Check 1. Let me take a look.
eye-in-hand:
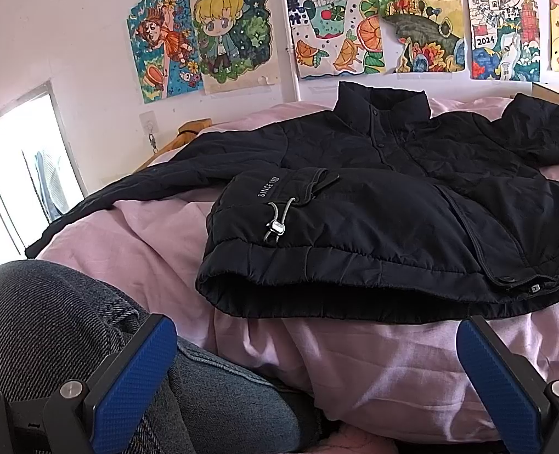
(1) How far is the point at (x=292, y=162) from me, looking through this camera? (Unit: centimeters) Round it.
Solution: 56 cm
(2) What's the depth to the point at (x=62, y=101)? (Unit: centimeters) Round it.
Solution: 113 cm
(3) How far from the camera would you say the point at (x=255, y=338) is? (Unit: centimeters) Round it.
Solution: 26 cm
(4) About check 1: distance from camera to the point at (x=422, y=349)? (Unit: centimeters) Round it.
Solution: 23 cm
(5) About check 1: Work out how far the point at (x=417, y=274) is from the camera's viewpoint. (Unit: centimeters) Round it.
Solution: 22 cm
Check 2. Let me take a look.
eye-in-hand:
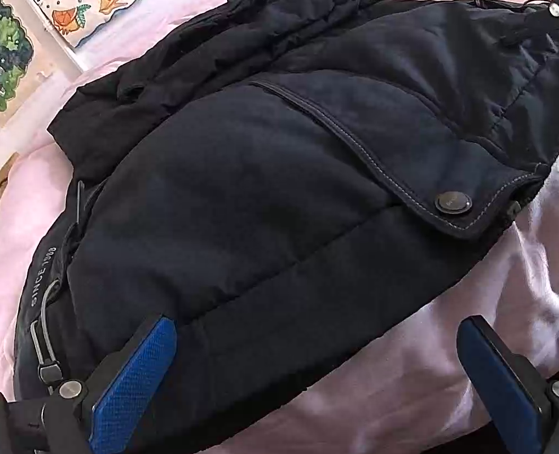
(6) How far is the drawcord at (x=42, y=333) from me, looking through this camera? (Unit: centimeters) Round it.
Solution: 11 cm
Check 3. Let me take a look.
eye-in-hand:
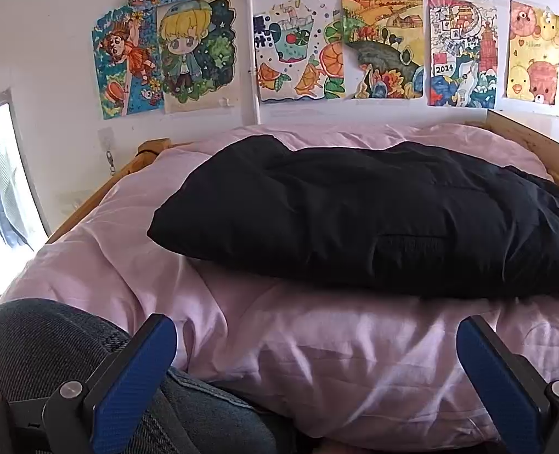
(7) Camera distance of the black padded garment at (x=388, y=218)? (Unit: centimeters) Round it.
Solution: 26 cm
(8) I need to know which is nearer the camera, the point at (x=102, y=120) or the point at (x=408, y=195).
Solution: the point at (x=408, y=195)
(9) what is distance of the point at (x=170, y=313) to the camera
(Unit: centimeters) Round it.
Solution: 29 cm
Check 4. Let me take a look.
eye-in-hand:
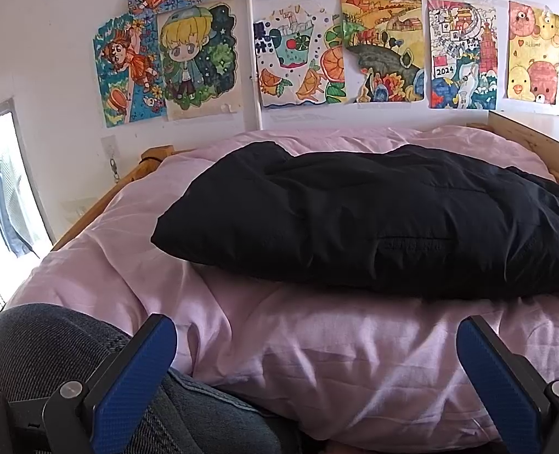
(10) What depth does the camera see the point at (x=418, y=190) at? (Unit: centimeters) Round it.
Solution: 28 cm
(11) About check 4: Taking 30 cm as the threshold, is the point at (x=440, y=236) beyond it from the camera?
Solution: nope
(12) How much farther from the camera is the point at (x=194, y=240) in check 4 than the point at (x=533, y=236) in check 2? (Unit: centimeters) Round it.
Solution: 14 cm
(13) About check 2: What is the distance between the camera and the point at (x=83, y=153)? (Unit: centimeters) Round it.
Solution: 37 cm
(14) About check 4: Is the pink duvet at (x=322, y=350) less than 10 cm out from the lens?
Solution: nope
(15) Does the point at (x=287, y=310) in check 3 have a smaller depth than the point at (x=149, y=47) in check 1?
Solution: yep
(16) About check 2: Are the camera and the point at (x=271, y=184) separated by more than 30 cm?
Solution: nope
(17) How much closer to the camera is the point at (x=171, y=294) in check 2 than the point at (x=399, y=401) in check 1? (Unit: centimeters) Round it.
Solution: 12 cm
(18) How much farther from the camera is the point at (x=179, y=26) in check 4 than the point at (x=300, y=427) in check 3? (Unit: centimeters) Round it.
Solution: 58 cm
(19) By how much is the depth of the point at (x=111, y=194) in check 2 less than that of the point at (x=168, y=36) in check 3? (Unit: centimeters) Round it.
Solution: 74 cm
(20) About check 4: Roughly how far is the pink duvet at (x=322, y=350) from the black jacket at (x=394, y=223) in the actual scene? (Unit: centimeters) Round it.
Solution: 12 cm
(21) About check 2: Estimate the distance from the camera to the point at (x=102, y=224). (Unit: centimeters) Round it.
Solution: 14 cm
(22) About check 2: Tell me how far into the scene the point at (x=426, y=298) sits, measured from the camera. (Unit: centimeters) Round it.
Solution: 11 cm
